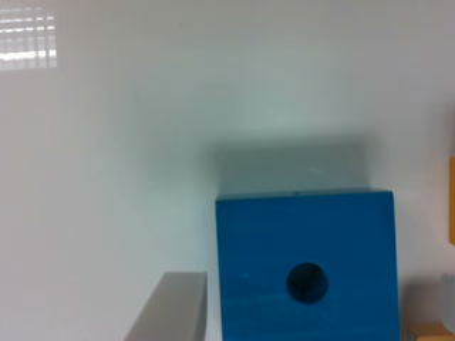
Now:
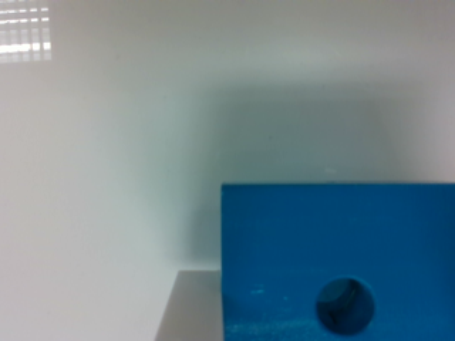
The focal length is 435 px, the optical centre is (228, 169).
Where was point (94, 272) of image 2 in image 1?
[117, 273]
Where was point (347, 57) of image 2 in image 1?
[322, 98]
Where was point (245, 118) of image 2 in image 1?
[240, 147]
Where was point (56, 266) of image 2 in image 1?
[86, 268]
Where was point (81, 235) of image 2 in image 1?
[107, 242]
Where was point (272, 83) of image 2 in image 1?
[262, 119]
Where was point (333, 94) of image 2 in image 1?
[311, 128]
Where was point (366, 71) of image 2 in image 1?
[338, 110]
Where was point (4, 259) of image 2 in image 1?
[44, 262]
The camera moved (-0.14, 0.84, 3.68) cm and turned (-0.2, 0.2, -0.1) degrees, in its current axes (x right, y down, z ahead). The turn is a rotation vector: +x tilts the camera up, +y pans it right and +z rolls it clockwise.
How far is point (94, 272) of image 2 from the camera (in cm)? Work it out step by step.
Same point in image 1: (117, 273)
Lens distortion: small
With the camera's turn undone = (117, 273) rotated by (0.2, -0.2, 0.1) degrees = (115, 271)
Parallax in x = 115 − 94 = 21 px
Pixels from centre = 115 − 228 = -113 px
Depth = (focal length × move right − pixels from centre × move ahead) ÷ parallax = (435 × (-0.14) − (-113) × 3.68) ÷ 21 = (-60.9 − (-415.84)) ÷ 21 = 354.94 ÷ 21 = 16.9 cm
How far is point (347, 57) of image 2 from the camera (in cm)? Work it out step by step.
Same point in image 1: (322, 98)
Lens distortion: small
With the camera's turn undone = (322, 98) rotated by (0.2, -0.2, 0.1) degrees = (321, 97)
Parallax in y = 97 − 57 = 40 px
Pixels from centre = 97 − 169 = -72 px
Depth = (focal length × move down − pixels from centre × move ahead) ÷ parallax = (435 × 0.84 − (-72) × 3.68) ÷ 40 = (365.4 − (-264.96)) ÷ 40 = 630.36 ÷ 40 = 15.8 cm
